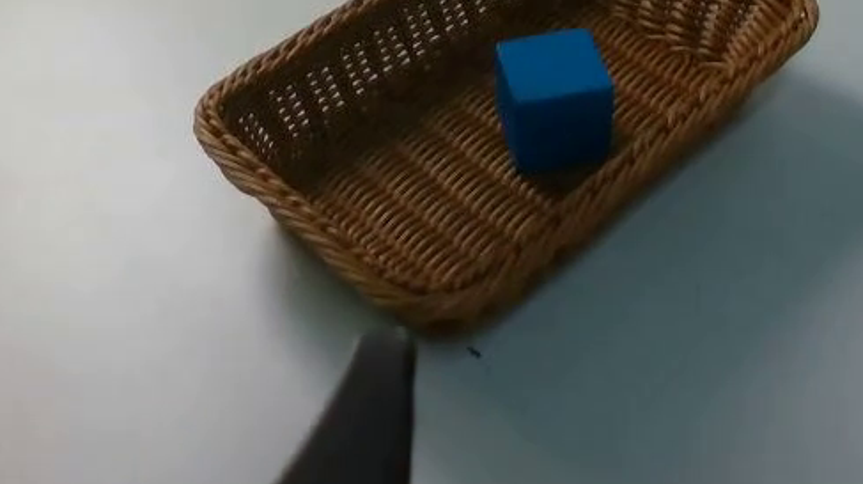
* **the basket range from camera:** 0.458 m
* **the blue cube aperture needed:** 0.060 m
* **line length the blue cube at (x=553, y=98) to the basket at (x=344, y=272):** 0.143 m
